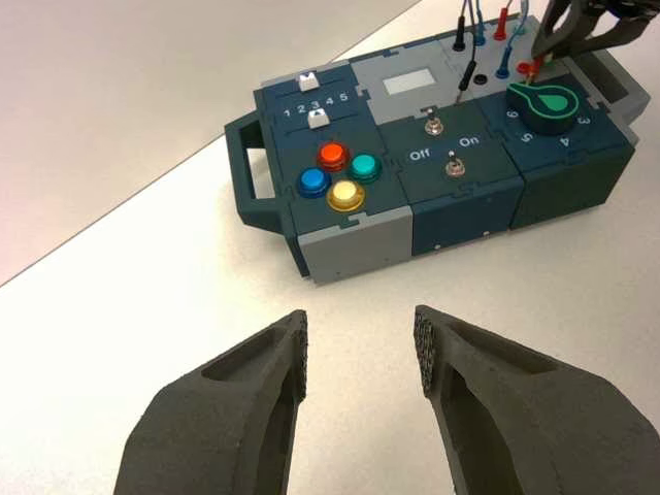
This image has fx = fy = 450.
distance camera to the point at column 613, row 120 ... 15.5 inches
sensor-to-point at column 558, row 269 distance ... 16.7 inches
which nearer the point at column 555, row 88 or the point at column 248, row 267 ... The point at column 555, row 88
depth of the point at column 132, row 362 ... 17.1 inches
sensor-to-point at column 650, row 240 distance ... 16.7 inches
